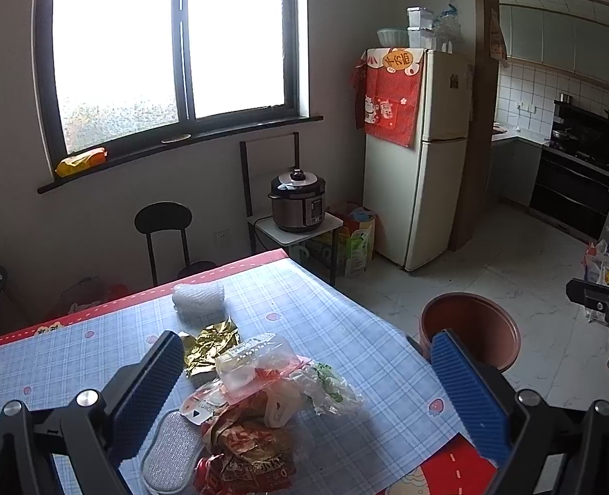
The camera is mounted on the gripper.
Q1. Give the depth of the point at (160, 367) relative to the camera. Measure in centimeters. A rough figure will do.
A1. 9 centimetres

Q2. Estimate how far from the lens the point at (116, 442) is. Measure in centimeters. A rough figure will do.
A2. 6 centimetres

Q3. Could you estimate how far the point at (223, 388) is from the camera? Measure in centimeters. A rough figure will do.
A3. 43 centimetres

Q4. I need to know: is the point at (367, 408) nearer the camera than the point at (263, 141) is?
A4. yes

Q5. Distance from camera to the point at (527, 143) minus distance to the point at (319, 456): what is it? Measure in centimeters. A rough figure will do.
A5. 205 centimetres

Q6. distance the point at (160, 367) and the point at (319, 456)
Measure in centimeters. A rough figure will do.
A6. 40 centimetres

